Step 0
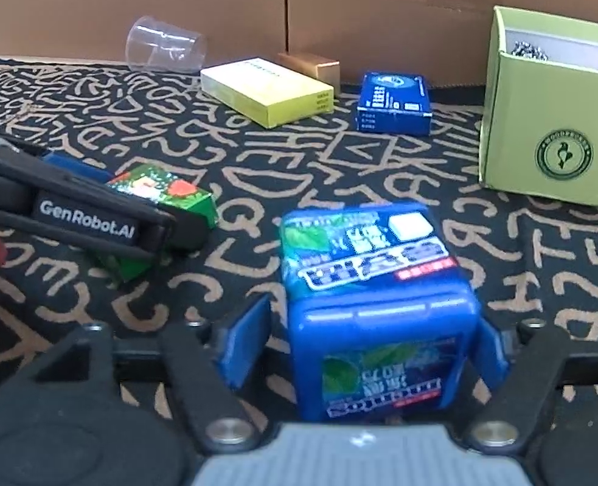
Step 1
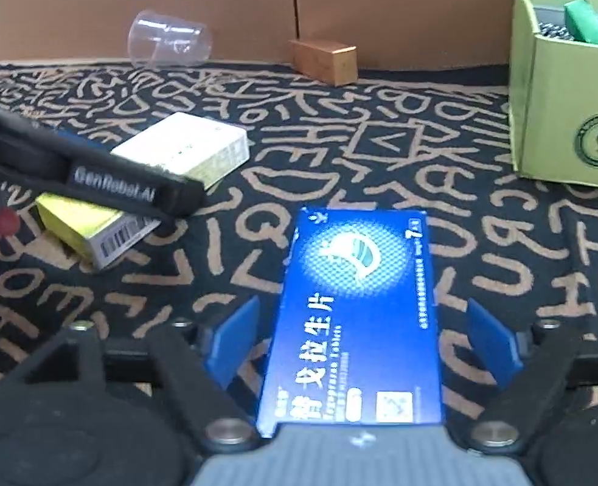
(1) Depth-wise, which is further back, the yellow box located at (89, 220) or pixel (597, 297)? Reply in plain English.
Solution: Checking the yellow box located at (89, 220) against pixel (597, 297), the farther from the camera turns out to be the yellow box located at (89, 220).
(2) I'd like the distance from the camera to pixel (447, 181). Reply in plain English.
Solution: Pixel (447, 181) sits 9.7 inches from the camera.
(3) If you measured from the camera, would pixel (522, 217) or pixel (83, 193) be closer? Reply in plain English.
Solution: Weighing pixel (522, 217) against pixel (83, 193) for camera distance, the nearer is pixel (83, 193).
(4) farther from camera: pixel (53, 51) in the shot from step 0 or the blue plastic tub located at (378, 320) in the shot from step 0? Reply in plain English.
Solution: Of the two, pixel (53, 51) in the shot from step 0 and the blue plastic tub located at (378, 320) in the shot from step 0, the farther is pixel (53, 51) in the shot from step 0.
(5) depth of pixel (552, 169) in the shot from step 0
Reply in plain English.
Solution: The z-distance from the camera to pixel (552, 169) in the shot from step 0 is 9.3 inches.
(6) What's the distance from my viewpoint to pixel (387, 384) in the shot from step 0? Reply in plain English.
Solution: Measured from the camera, pixel (387, 384) in the shot from step 0 is 4.4 inches away.
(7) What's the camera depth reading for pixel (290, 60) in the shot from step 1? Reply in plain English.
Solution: From the lens, pixel (290, 60) in the shot from step 1 is about 15.0 inches away.
